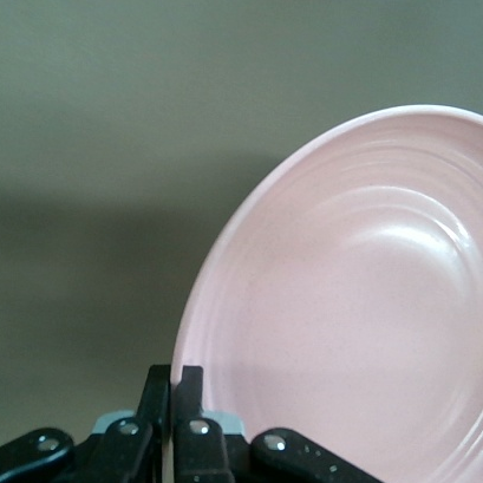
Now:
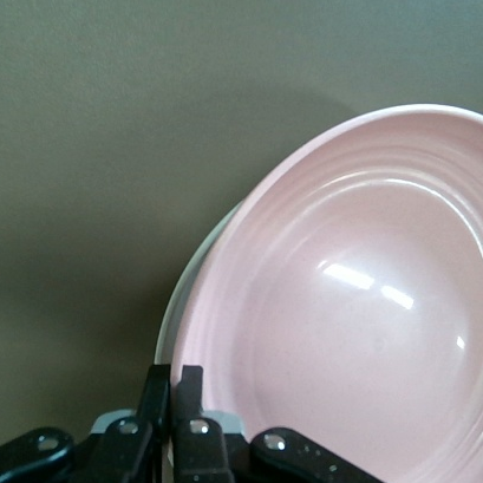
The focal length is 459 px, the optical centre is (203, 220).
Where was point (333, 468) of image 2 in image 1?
on the gripper
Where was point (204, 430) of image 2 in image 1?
on the gripper
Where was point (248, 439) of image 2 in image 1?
moved
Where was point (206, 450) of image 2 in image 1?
on the gripper
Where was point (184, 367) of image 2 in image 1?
on the gripper
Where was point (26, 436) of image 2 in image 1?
on the gripper
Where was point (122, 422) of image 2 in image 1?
on the gripper
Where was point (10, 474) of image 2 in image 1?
on the gripper
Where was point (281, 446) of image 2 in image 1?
on the gripper
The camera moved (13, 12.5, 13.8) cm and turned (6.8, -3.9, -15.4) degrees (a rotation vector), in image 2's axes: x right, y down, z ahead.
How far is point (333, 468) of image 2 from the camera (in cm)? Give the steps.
In image 1: it moves with the camera, so can't triangulate
Depth: about 9.9 cm
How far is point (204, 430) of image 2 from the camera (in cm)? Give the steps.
In image 1: it moves with the camera, so can't triangulate
Depth: about 11.6 cm
